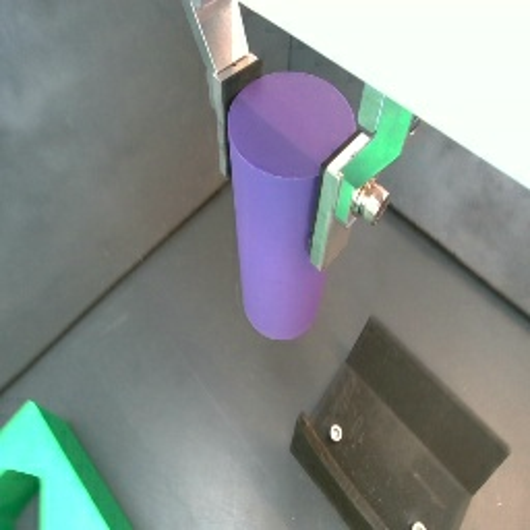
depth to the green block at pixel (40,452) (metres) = 0.225
